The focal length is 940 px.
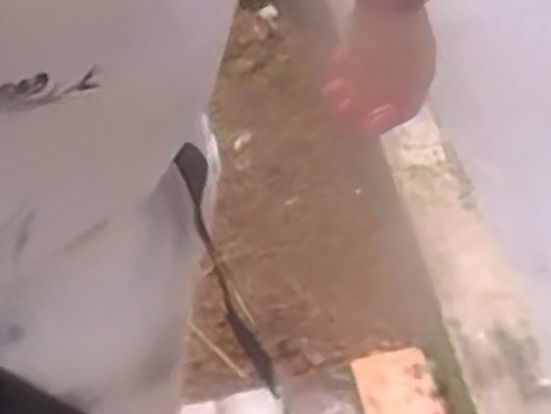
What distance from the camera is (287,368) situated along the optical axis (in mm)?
1452

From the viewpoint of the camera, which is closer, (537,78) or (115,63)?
(115,63)

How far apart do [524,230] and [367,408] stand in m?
0.488

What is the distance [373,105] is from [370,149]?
3.043 ft

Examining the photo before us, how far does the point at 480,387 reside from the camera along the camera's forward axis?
1.303m

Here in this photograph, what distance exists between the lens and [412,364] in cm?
142.4

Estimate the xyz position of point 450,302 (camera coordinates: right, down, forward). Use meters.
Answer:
(0.265, 0.145, 1.415)

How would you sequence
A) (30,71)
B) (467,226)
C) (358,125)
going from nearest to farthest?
1. (30,71)
2. (467,226)
3. (358,125)

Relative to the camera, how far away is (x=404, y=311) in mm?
1507

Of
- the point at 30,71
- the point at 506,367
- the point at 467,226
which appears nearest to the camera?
the point at 30,71

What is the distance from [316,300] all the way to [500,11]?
2.202 ft

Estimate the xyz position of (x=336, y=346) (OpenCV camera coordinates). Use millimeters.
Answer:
(97, 221, 1483)

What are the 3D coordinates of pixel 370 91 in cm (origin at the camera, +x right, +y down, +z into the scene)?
(7.2, -8.7, 72.1)

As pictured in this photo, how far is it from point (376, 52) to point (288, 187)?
0.983 metres

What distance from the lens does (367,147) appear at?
1659 mm

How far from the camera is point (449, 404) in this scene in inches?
54.70

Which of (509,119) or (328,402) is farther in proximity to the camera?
(509,119)

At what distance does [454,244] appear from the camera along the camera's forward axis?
147.7cm

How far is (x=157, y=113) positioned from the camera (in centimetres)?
31.6

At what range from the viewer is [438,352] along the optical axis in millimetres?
1441

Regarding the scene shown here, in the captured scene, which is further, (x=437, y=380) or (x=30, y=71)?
(x=437, y=380)

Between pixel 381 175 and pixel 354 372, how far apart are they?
37.3 centimetres

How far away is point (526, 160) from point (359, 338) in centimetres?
47.6
